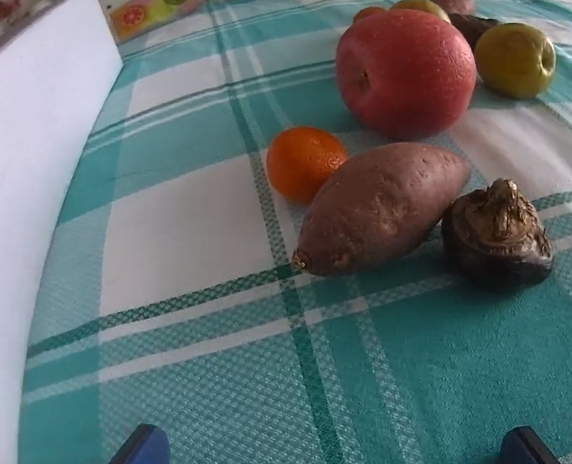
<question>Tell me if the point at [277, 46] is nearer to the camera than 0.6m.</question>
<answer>yep</answer>
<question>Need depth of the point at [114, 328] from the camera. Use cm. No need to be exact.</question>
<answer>15cm</answer>
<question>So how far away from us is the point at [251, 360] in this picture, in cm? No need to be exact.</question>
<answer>13cm</answer>
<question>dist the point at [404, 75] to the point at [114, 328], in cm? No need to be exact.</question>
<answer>16cm</answer>
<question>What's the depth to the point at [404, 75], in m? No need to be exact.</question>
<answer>0.16m</answer>
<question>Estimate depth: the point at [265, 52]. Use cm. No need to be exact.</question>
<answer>31cm</answer>
